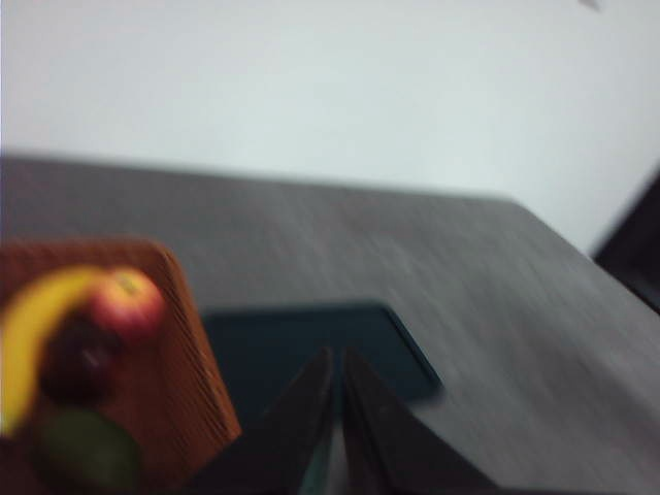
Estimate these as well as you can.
**Operator question: how far should I jog the arm left/right and up/down to center on the basket at (192, 381)?**
Centering the claw on the basket at (192, 381) means moving it 0.123 m left and 0.173 m down.

**Looking down the gripper's axis, how far ahead of the tips is the basket at (192, 381)?**
Moving straight along its axis, the tool tip reaches the level of the basket at (192, 381) after 0.226 m.

**tool tip to the dark tray at (268, 351), distance please**
The gap from the gripper tips to the dark tray at (268, 351) is around 0.406 m.

